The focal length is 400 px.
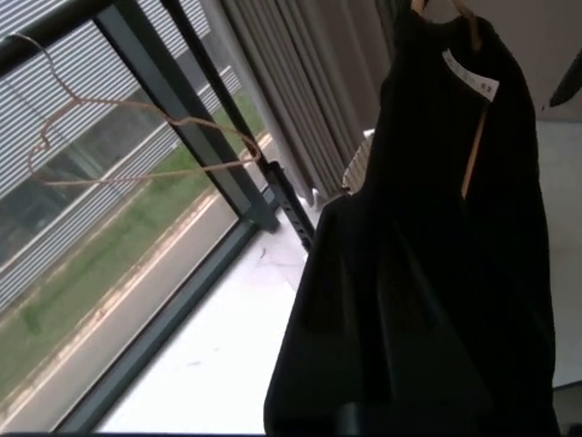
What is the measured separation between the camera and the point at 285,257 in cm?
153.3

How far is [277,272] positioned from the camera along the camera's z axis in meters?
1.502

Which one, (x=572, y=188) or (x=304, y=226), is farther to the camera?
(x=572, y=188)

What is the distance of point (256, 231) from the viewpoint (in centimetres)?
167.7

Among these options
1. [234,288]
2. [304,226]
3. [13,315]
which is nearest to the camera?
[304,226]

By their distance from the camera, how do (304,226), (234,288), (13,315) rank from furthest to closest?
(234,288), (13,315), (304,226)

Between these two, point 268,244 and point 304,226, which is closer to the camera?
point 304,226

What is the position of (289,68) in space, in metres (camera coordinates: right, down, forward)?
(-0.004, -0.534, 1.408)

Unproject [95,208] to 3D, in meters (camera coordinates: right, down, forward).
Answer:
(-0.608, -0.033, 1.275)

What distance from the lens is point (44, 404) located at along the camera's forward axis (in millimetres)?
1288

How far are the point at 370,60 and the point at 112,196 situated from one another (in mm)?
1173

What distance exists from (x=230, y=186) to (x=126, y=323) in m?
0.621

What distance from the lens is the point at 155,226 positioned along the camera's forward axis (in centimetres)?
143.3

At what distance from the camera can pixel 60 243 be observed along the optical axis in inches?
48.13

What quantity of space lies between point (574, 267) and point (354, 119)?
0.994 metres

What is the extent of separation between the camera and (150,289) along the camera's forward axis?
147.0 cm

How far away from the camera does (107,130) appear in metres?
1.260

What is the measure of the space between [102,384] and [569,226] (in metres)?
1.631

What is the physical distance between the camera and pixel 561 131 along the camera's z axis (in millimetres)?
1461

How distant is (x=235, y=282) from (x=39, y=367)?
66.0 centimetres

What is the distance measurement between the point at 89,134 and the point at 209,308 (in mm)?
718

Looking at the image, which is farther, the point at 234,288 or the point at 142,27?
the point at 234,288

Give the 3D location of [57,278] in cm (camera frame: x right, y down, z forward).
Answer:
(-70.1, 18.1, 123.7)
